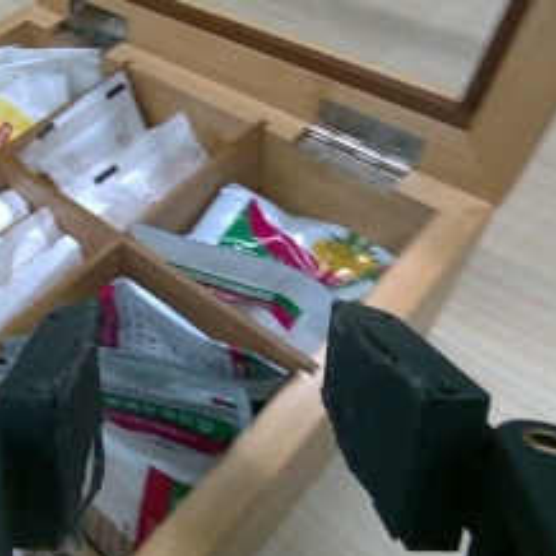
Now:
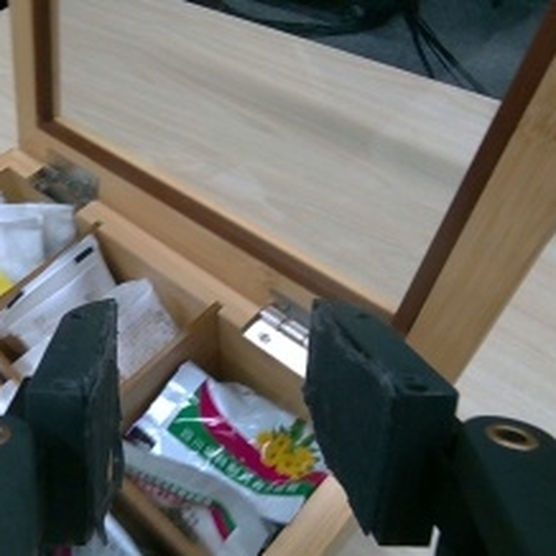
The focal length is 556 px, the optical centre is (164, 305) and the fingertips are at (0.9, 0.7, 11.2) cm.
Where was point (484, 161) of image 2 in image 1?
out of view
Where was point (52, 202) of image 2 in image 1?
[78, 45]
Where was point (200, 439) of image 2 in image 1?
[254, 251]
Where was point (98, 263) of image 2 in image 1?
[129, 104]
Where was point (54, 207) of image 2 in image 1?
[80, 51]
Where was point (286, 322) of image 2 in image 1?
[337, 134]
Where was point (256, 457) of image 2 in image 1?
[315, 265]
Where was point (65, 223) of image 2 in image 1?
[91, 68]
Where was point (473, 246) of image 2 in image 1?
out of view
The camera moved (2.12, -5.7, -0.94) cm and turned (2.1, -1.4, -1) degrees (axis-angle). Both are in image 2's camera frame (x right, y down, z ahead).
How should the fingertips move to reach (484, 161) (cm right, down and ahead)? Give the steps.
In image 1: out of view, so can't triangulate
Depth by eye ≈ 13.5 cm
Right of the camera = (x − centre x) × depth ÷ focal length = (484 − 164) × 13.5 ÷ 556 = 7.8 cm
Down from the camera = (y − centre y) × depth ÷ focal length = (161 − 305) × 13.5 ÷ 556 = -3.5 cm
Offset = (right, down, depth) − fingertips = (7.8, -3.5, 13.5) − (0.9, 0.7, 11.2) = (6.9, -4.2, 2.3) cm
Between the fingers? no
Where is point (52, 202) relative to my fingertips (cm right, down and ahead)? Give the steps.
In image 1: (78, 45)
Lens distortion: small
Without the rotation = (78, 45) rotated by (-2.1, 1.4, 1) degrees = (97, 69)
Parallax in y = 69 − 202 = -133 px
Pixels from centre = 69 − 305 = -236 px
Depth = (focal length × move down − pixels from centre × move ahead) ÷ parallax = (556 × (-5.7) − (-236) × (-0.94)) ÷ (-133) = (-3169.2 − 221.84) ÷ (-133) = -3391.04 ÷ (-133) = 25.5 cm
Right of the camera = (x − centre x) × depth ÷ focal length = (52 − 164) × 25.5 ÷ 556 = -5.1 cm
Down from the camera = (y − centre y) × depth ÷ focal length = (202 − 305) × 25.5 ÷ 556 = -4.7 cm
Offset = (right, down, depth) − fingertips = (-5.1, -4.7, 25.5) − (0.9, 0.7, 11.2) = (-6.0, -5.4, 14.3) cm
Between the fingers? no
